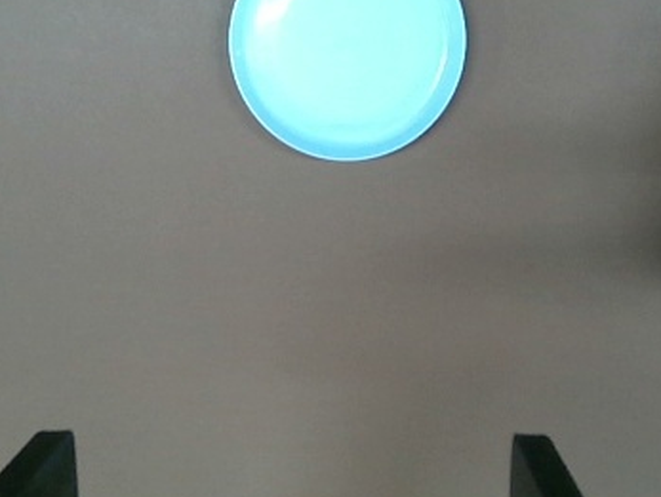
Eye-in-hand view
Q1. Figure out whether point 199,40 or point 492,477 is nearer the camera.
A1. Point 199,40.

